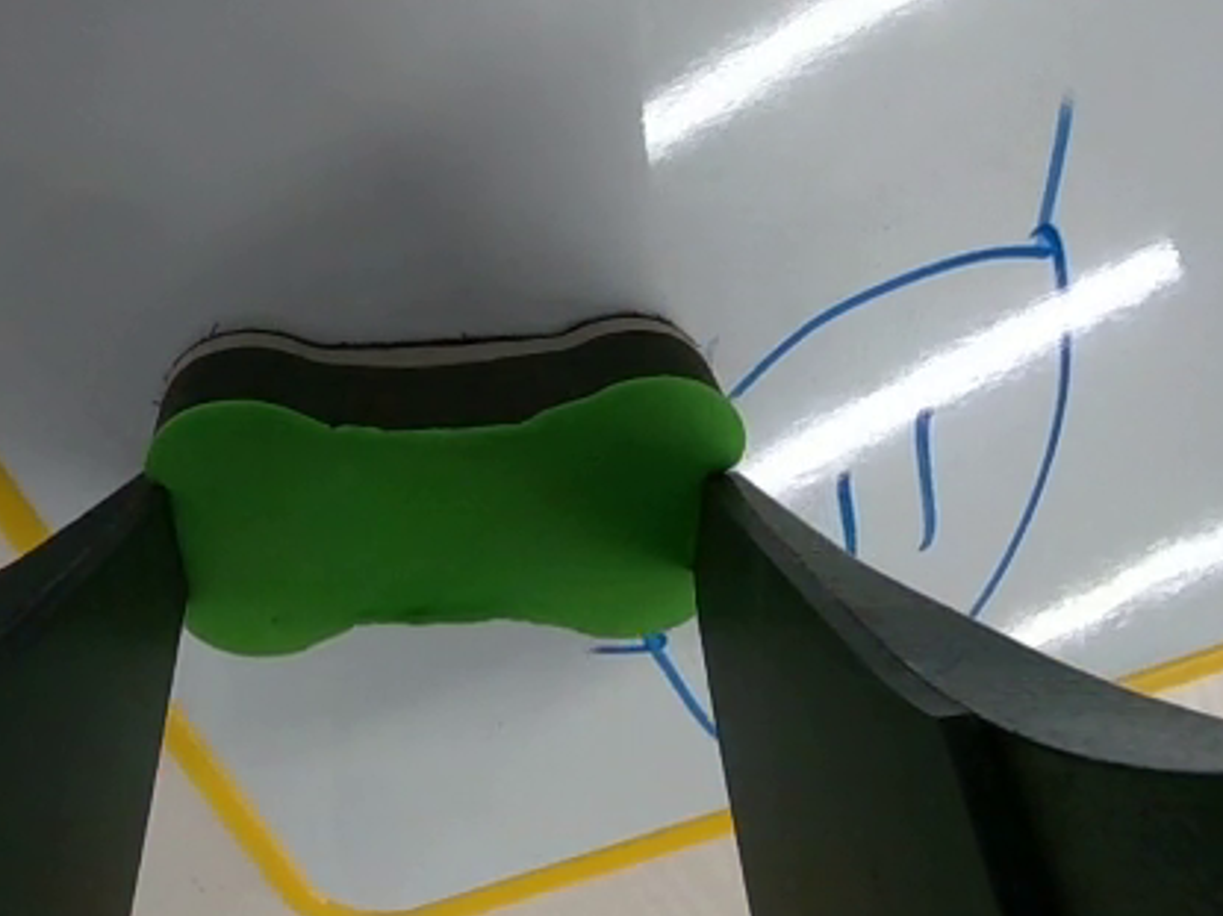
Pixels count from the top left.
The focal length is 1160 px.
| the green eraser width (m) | 0.035 |
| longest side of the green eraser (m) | 0.066 |
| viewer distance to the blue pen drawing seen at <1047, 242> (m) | 0.149 |
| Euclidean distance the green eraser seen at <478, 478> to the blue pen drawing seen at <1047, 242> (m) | 0.080 |
